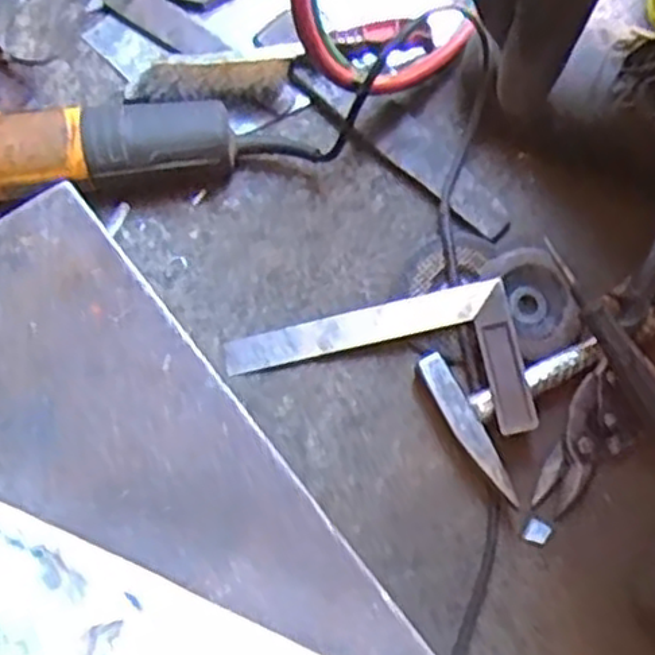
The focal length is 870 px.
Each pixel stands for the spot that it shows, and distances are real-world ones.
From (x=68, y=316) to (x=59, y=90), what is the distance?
0.382 meters

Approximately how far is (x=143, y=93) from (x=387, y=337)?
0.883ft

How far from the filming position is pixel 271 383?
25.25 inches

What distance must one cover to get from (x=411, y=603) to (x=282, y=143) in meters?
0.359

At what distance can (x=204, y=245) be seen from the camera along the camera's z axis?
0.676m

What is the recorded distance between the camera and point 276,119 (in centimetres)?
70.8

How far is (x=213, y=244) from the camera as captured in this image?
2.223 feet

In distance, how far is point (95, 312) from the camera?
396mm

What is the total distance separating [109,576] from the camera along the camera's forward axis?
318 mm

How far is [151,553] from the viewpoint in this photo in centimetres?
36.3

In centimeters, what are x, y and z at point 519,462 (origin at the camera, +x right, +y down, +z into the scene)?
(13.8, 9.7, 60.9)

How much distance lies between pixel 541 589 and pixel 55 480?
0.361 meters

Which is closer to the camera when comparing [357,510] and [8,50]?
[357,510]

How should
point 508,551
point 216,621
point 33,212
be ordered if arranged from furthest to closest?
point 508,551 > point 33,212 > point 216,621

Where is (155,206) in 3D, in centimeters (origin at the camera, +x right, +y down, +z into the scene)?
(-13.0, -9.2, 68.8)

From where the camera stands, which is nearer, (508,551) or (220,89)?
(508,551)

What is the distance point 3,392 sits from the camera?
1.272ft

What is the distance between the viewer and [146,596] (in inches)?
12.42

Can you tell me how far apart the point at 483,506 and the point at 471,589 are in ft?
0.190

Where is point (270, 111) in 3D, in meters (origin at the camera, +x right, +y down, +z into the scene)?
(-0.044, -0.172, 0.707)

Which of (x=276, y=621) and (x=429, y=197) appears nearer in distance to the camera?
(x=276, y=621)

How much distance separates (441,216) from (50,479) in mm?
380

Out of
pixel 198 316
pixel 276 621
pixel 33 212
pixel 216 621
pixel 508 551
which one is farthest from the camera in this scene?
pixel 198 316
